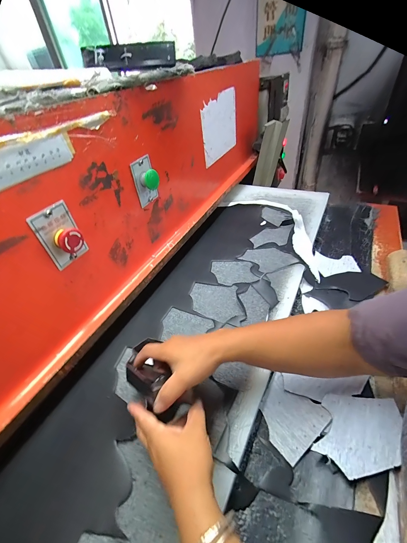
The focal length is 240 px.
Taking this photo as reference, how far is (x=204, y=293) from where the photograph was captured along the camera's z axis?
580mm

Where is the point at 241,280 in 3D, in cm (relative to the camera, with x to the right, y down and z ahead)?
(9.5, 2.2, 60.1)

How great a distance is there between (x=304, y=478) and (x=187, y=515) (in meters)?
0.190

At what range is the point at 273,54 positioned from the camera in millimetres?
1203

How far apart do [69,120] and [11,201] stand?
13.9cm

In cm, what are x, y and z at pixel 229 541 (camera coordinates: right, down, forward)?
(2.4, 25.0, 22.5)

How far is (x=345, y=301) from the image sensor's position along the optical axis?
537 millimetres

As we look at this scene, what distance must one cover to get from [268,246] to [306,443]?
0.465 meters

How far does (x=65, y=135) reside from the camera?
33.8 centimetres

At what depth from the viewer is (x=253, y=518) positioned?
31.7 cm

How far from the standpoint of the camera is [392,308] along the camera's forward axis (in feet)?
0.956

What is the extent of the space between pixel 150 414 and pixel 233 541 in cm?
15.4

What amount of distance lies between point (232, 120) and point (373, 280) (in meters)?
0.642

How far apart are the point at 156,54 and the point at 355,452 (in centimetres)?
69.6

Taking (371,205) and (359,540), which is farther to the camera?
(371,205)

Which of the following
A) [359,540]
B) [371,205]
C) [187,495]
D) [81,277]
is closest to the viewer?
[187,495]

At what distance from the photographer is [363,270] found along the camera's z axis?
59.2cm

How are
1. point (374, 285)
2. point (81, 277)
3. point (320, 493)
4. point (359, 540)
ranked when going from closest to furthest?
point (359, 540) < point (320, 493) < point (81, 277) < point (374, 285)

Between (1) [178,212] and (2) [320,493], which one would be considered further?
(1) [178,212]

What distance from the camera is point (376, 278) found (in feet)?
1.843

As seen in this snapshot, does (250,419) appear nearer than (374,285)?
Yes

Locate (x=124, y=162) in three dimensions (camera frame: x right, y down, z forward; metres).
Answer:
(-0.145, -0.199, 0.443)

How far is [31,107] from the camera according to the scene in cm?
29.9
